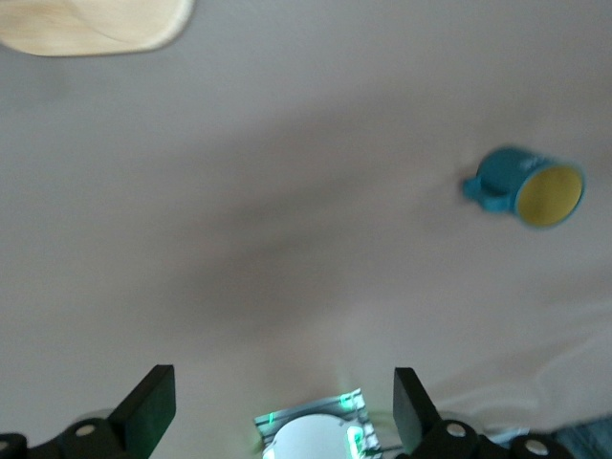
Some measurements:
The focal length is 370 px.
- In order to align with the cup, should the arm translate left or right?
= right
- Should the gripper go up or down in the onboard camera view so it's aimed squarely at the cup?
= up
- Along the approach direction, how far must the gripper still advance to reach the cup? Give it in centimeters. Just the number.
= 24.7
